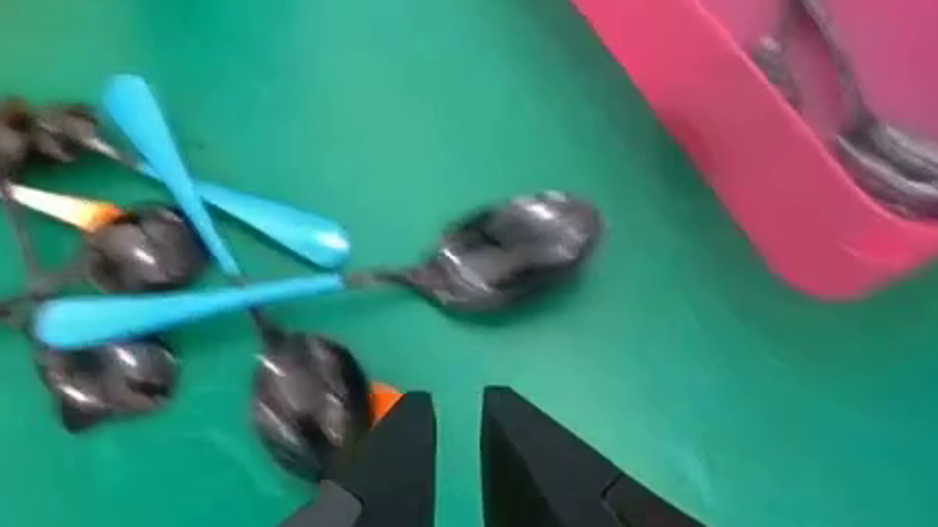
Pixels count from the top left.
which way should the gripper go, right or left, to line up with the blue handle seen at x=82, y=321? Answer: Left
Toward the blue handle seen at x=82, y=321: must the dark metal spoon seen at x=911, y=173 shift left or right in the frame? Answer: Left
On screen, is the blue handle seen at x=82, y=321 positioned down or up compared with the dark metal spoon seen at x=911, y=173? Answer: Down
